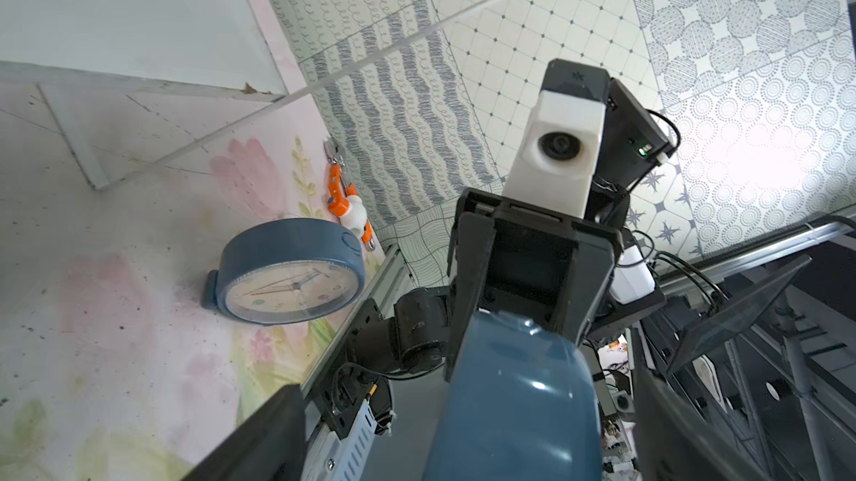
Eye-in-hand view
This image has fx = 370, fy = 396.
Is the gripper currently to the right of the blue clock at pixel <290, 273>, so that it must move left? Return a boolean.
True

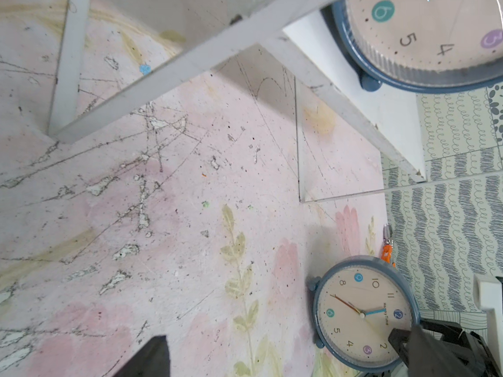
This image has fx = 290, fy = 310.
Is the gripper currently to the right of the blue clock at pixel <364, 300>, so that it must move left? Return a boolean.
False

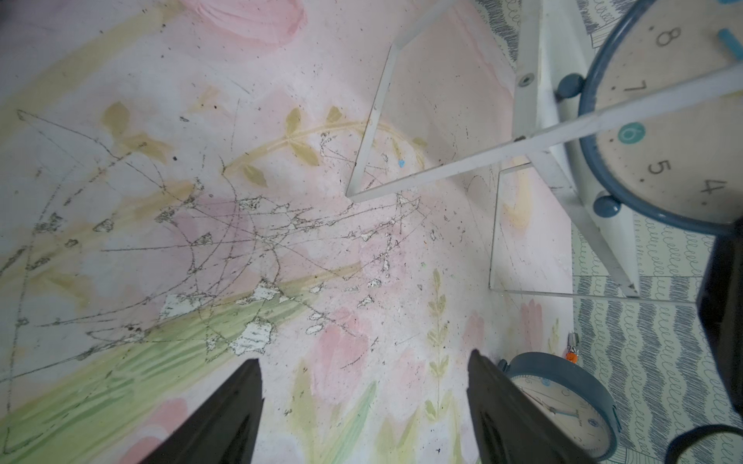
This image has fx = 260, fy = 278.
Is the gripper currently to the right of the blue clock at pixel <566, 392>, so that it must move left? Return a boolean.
False

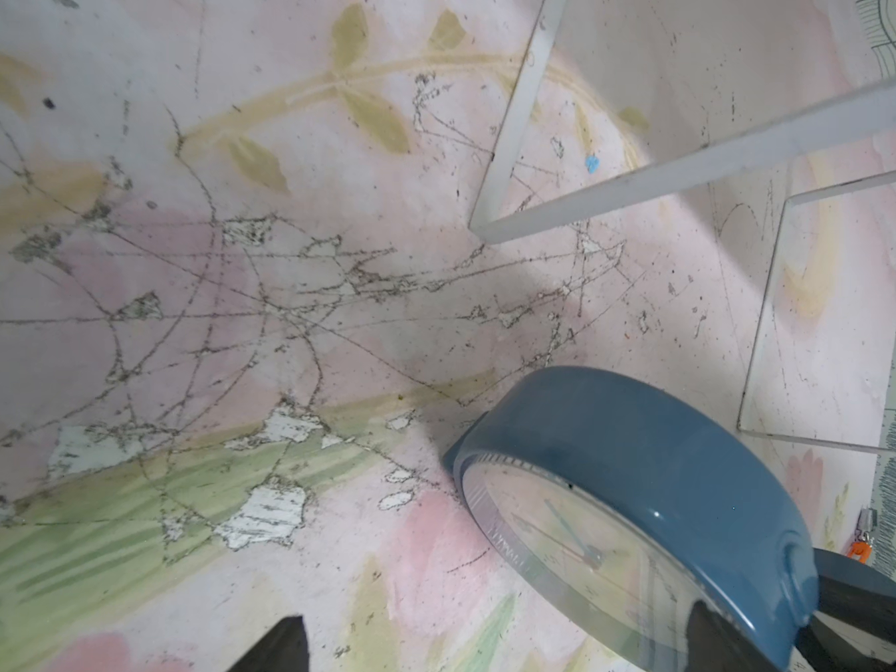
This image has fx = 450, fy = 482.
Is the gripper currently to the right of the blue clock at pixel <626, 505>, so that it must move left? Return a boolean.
False

